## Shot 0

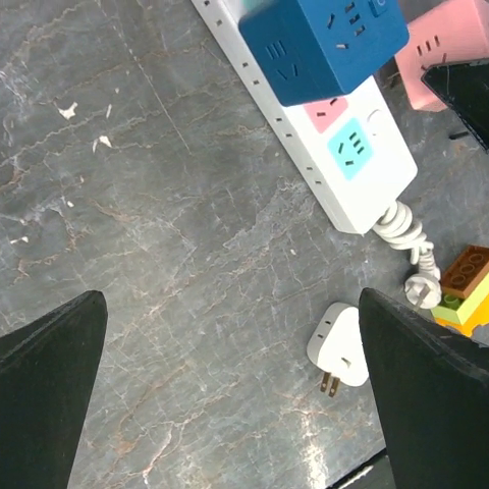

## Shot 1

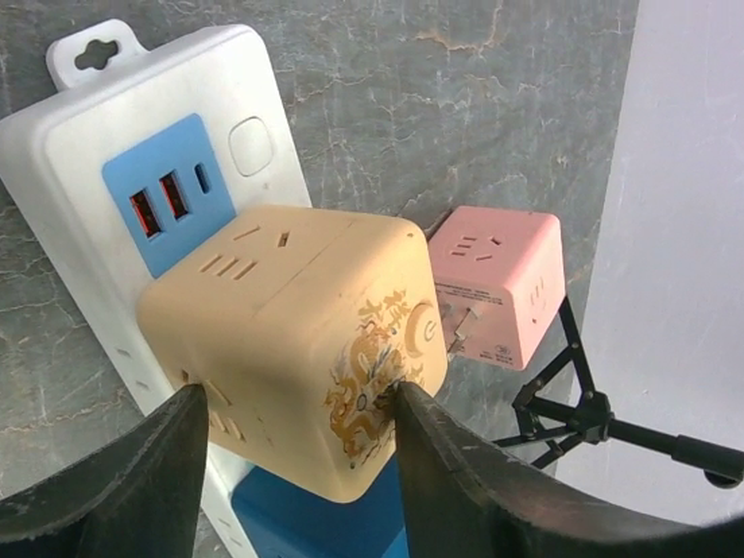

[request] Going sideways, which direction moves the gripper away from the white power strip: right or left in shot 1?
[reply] right
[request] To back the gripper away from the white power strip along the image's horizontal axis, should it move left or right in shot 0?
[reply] left
